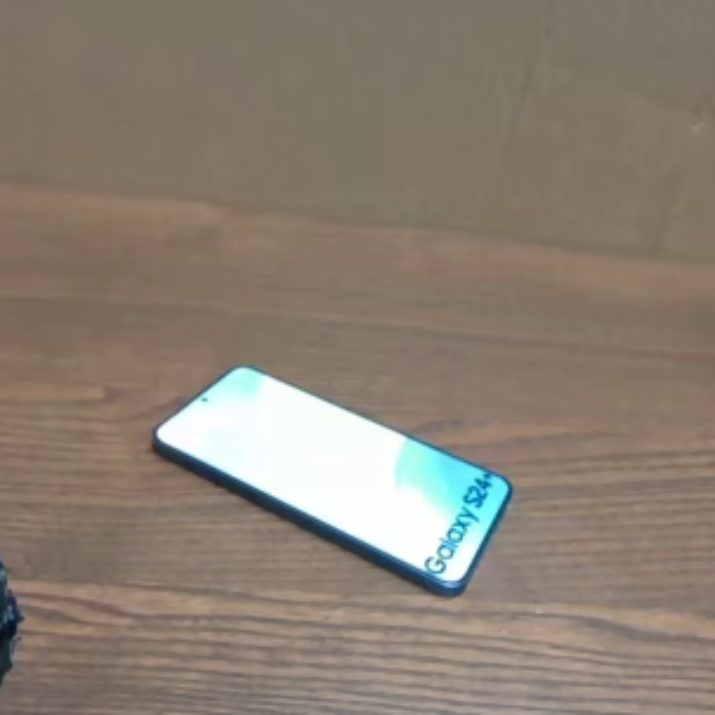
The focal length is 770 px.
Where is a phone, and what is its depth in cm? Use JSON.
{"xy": [392, 496], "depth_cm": 34.2}
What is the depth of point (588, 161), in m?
0.621
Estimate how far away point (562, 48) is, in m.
0.577
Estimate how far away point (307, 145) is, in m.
0.599
